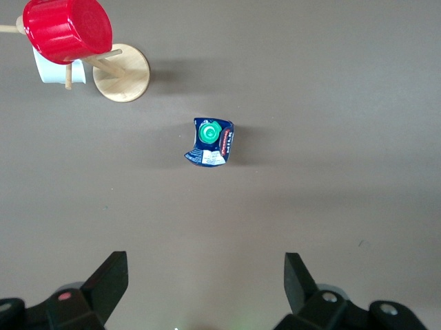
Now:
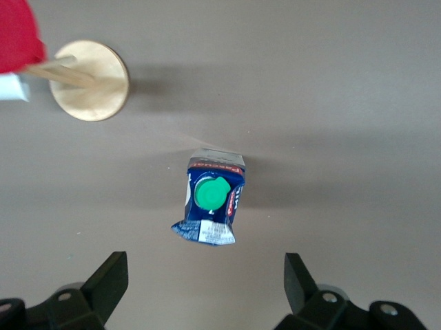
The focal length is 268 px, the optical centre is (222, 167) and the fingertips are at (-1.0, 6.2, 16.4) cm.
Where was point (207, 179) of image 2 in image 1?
[206, 123]
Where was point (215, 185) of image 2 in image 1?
[211, 127]
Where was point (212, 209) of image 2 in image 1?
[210, 143]
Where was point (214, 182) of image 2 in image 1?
[211, 125]
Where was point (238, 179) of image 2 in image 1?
[227, 123]
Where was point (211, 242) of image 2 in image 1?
[210, 164]
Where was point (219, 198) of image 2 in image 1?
[214, 135]
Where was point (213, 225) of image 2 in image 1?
[211, 153]
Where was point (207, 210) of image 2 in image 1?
[207, 143]
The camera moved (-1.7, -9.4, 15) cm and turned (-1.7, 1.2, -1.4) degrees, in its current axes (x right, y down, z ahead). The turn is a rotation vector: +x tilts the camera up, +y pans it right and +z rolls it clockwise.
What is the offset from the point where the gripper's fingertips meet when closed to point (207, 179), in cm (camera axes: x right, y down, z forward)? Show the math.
Same point in image 1: (206, 123)
Lens distortion: small
With the camera's turn undone = (206, 123) rotated by (1.7, -1.2, 1.4) degrees = (201, 114)
Parallax in y = 114 - 179 = -65 px
Pixels from centre = 114 - 167 = -53 px
Depth = (focal length * move down - pixels from centre * move ahead) / parallax = (268 * (-9.4) - (-53) * 15) / (-65) = (-2519.2 - (-795)) / (-65) = -1724.2 / (-65) = 26.5 cm
Right of the camera = (x - centre x) * depth / focal length = (207 - 222) * 26.5 / 268 = -1.5 cm
Down from the camera = (y - centre y) * depth / focal length = (179 - 167) * 26.5 / 268 = 1.2 cm
From the fingertips = (right, down, depth) - fingertips = (-1.5, 1.2, 26.5) - (-1.0, 6.2, 16.4) = (-0.5, -5.0, 10.1) cm
Would closing now pinch that exact spot? no
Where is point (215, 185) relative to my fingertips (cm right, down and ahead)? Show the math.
Same point in image 1: (211, 127)
Lens distortion: small
With the camera's turn undone = (211, 127) rotated by (1.7, -1.2, 1.4) degrees = (206, 118)
Parallax in y = 118 - 185 = -67 px
Pixels from centre = 118 - 167 = -49 px
Depth = (focal length * move down - pixels from centre * move ahead) / parallax = (268 * (-9.4) - (-49) * 15) / (-67) = (-2519.2 - (-735)) / (-67) = -1784.2 / (-67) = 26.6 cm
Right of the camera = (x - centre x) * depth / focal length = (215 - 222) * 26.6 / 268 = -0.7 cm
Down from the camera = (y - centre y) * depth / focal length = (185 - 167) * 26.6 / 268 = 1.8 cm
From the fingertips = (right, down, depth) - fingertips = (-0.7, 1.8, 26.6) - (-1.0, 6.2, 16.4) = (0.3, -4.4, 10.2) cm
Would closing now pinch that exact spot? no
